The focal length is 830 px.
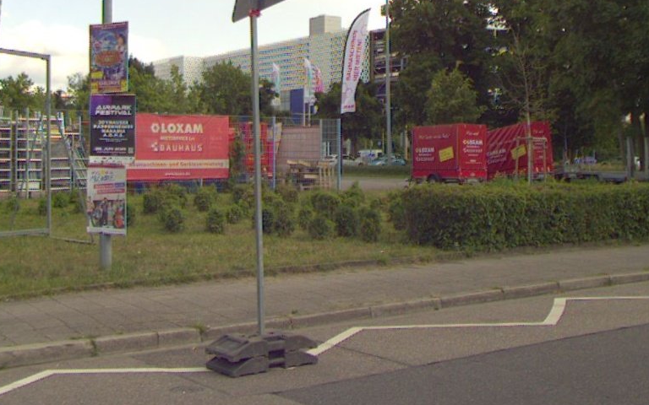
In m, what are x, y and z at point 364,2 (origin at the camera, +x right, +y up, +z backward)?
(1.20, 5.98, -25.64)

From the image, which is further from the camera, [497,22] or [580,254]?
[497,22]

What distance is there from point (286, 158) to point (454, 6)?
5482 centimetres

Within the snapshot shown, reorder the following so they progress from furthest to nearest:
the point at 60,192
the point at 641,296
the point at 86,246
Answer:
1. the point at 60,192
2. the point at 86,246
3. the point at 641,296

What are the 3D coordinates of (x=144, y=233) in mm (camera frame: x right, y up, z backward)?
(-2930, -476, -13286)

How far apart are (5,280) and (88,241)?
11.1ft

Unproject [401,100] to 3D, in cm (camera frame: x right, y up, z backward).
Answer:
(644, 840, -7144)

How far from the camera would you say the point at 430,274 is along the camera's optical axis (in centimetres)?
1042

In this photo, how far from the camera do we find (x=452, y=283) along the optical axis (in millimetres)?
9845

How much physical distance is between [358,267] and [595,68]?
27665mm

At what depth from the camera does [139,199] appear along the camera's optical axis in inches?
717

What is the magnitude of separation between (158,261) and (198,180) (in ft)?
32.2

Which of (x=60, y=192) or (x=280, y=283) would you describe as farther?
(x=60, y=192)

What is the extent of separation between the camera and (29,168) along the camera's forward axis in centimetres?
2059

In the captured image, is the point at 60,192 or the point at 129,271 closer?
the point at 129,271

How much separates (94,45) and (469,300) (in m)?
5.32

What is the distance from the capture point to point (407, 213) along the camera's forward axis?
13.2 meters

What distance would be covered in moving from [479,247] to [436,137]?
18659 mm

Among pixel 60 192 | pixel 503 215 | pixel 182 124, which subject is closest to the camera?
pixel 503 215

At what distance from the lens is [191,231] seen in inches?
528

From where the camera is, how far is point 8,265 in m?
9.49

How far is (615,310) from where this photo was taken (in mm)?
8368

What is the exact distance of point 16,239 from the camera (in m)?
12.3
